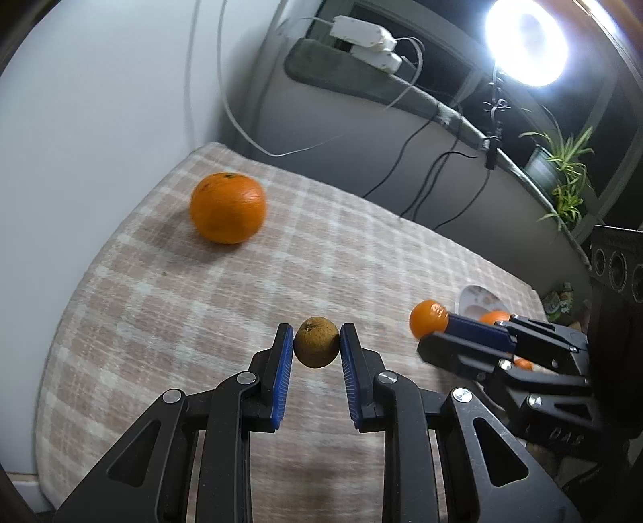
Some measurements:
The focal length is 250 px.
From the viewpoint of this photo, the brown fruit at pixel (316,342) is 11.7 cm away.
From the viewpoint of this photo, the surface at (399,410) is 6.2 cm away.
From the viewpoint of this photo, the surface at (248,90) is 37.0 cm away.
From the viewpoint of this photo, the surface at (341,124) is 40.7 cm away.
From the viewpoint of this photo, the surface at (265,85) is 36.4 cm away.
